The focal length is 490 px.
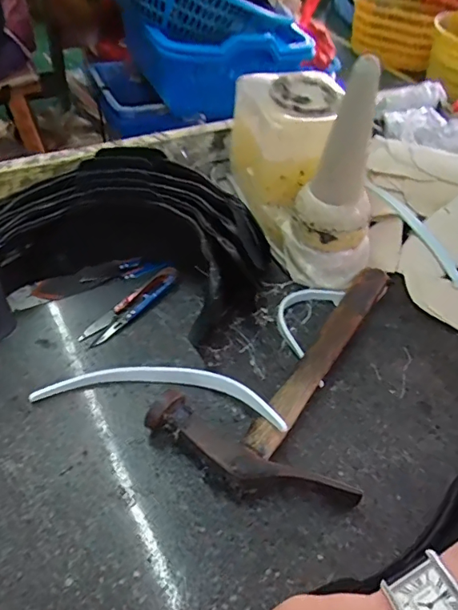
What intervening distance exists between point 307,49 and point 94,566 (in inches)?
42.37

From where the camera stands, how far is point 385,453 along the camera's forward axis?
1.165ft

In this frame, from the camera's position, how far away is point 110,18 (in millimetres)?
1273

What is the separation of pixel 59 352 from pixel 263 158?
249mm

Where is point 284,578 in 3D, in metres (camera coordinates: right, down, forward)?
(0.034, 0.166, 0.297)

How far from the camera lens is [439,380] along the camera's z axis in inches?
15.65

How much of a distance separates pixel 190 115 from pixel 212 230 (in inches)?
31.97

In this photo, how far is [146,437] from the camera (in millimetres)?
353

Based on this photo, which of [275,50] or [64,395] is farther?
[275,50]

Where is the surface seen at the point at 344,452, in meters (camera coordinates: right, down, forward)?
(0.084, 0.107, 0.354)

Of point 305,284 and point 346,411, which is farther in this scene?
point 305,284

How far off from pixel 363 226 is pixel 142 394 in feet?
0.77

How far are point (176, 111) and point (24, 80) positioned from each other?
1.210ft

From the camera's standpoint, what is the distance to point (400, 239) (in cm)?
48.9

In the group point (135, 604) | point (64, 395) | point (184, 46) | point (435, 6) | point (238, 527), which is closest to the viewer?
point (135, 604)

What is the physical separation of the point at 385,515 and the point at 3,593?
0.788 feet

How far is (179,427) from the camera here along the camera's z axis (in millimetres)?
334

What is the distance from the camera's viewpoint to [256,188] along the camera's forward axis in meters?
0.49

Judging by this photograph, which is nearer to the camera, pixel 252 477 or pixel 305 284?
pixel 252 477

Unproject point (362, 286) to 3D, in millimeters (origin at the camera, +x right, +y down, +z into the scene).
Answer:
(119, -16, 436)

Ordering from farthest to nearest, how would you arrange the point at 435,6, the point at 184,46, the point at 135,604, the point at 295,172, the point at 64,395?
the point at 435,6 → the point at 184,46 → the point at 295,172 → the point at 64,395 → the point at 135,604

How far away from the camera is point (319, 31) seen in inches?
59.63

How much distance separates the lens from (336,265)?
0.44 m
